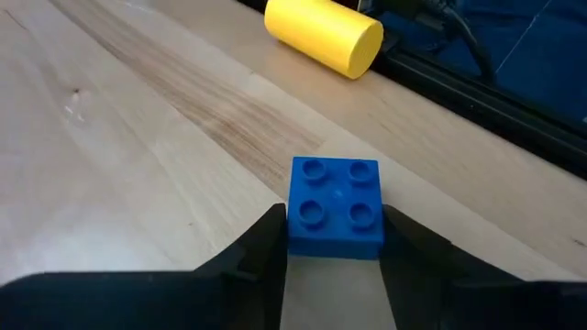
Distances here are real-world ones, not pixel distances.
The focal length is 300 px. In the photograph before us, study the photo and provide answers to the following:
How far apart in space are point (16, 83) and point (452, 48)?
249 millimetres

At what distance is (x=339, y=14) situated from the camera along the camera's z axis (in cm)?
14.8

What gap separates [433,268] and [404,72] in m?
0.128

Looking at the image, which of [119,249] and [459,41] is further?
[459,41]

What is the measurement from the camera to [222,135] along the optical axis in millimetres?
144

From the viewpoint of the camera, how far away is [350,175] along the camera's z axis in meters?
0.102

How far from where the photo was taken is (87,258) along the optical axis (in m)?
0.112

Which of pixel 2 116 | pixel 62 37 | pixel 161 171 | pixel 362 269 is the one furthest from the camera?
pixel 62 37

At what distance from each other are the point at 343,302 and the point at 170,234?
7.0cm

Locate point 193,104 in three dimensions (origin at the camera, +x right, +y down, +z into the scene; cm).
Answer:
(-5.4, -3.4, 15.7)

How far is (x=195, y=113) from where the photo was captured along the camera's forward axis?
15.3 centimetres

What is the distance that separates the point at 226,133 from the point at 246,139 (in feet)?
0.036

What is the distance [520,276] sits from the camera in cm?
10.4

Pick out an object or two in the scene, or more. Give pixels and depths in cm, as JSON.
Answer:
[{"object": "yellow plastic cylinder", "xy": [323, 34], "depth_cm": 14.9}]

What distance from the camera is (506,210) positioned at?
0.389 feet

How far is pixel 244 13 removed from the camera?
0.206 meters

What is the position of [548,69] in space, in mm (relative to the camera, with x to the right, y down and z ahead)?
(326, -128, 379)

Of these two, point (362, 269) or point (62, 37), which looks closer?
point (362, 269)
